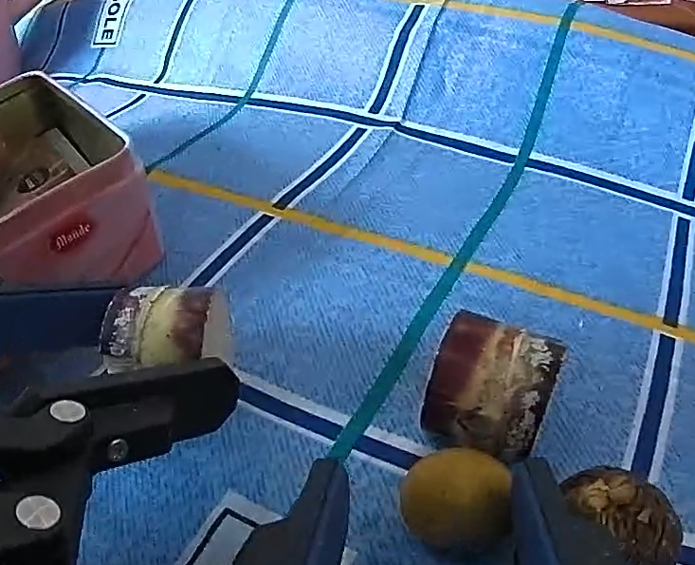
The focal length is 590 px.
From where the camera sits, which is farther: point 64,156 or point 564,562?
point 64,156

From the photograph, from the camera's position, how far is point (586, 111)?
0.248m

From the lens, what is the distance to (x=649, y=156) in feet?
0.770

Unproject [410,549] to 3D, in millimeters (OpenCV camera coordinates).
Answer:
(14, 63, 128)

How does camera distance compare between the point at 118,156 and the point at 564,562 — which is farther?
the point at 118,156

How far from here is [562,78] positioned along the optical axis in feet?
0.831

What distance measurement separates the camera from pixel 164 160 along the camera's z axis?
0.275 meters

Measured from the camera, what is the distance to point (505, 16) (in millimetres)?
268

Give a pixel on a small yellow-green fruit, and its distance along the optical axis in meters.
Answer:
(453,512), 0.113 meters

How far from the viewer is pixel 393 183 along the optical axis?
0.246 metres

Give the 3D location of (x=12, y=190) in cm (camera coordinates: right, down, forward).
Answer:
(-17.3, -4.9, 26.2)

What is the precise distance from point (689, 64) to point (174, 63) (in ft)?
0.972

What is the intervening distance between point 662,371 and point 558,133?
0.436ft

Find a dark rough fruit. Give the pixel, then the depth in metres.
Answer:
(627, 512), 0.100 metres

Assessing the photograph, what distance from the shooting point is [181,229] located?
23.0 centimetres

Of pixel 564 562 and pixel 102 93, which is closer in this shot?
pixel 564 562

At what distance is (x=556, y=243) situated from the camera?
21.1 cm

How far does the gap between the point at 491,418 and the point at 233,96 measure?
0.827 ft

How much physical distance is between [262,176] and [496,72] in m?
0.123
